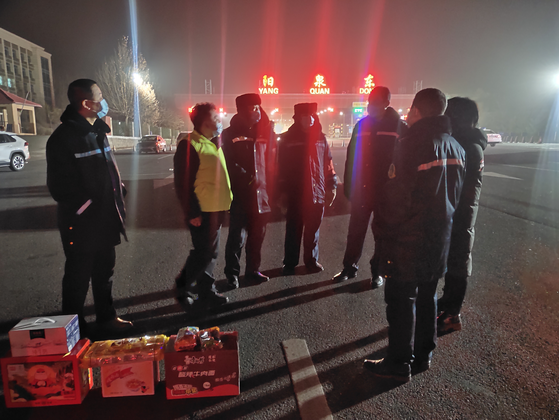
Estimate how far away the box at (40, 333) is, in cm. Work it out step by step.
Edges: (9, 338), (79, 333)
Real span ≈ 38.8 cm
Span in the image = √((79 − 9)² + (338 − 333)²) = 70 px
Focal length ≈ 470 px
Distance = focal length × real span ÷ span in the image = 470 × 38.8 ÷ 70 = 260.5 cm
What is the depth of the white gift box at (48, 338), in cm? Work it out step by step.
Edges: (8, 337), (79, 332)
Real span ≈ 38.8 cm
Span in the image = √((79 − 8)² + (337 − 332)²) = 71 px
Distance = focal length × real span ÷ span in the image = 470 × 38.8 ÷ 71 = 256.8 cm
